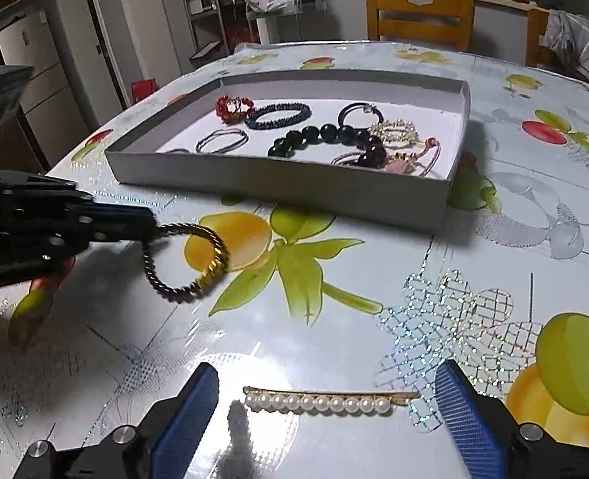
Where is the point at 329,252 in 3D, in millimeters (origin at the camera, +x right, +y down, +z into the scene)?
(19, 7, 176)

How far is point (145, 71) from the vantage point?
2.100 metres

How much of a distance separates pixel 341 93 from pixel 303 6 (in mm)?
1082

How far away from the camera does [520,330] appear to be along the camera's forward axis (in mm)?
121

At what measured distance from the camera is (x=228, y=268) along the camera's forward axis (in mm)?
180

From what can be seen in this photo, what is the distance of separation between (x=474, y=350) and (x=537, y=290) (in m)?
0.054

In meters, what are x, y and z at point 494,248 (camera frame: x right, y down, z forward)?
(0.110, 0.002, 0.159)

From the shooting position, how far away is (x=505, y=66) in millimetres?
446

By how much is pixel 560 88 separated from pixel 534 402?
0.543 metres

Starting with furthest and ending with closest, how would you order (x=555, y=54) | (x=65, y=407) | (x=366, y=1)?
(x=366, y=1) > (x=555, y=54) > (x=65, y=407)

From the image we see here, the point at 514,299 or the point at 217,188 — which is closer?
the point at 514,299

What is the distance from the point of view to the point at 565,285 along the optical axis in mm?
131

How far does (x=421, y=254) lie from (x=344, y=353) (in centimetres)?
6.9

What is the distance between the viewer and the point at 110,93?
2887 mm

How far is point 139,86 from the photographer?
2028 mm

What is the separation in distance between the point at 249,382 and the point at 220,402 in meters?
0.015

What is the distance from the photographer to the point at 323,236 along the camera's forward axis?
0.610 ft

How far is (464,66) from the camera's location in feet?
1.437

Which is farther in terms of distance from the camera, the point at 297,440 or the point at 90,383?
the point at 90,383

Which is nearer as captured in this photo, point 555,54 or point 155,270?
point 155,270

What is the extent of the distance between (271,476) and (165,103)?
0.545 meters

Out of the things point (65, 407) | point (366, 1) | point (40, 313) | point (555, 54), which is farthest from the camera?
point (366, 1)

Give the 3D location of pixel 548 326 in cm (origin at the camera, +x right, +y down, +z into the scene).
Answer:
(11.9, 3.7, 11.8)
